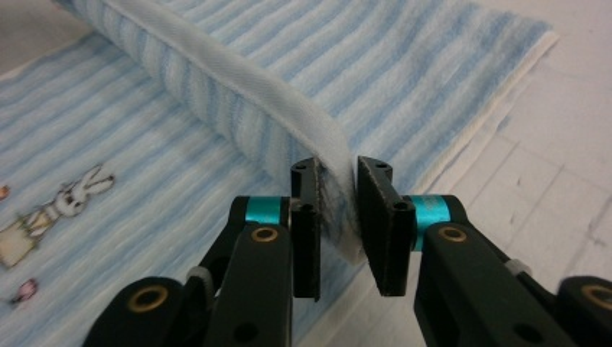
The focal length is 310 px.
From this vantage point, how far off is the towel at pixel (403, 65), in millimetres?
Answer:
180 mm
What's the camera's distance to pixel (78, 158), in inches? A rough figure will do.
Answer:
6 in
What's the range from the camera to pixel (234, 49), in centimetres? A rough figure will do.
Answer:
20 cm
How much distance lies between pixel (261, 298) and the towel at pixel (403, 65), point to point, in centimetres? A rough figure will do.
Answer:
17 cm
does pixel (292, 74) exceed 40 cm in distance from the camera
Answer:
no
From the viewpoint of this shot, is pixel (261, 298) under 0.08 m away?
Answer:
yes
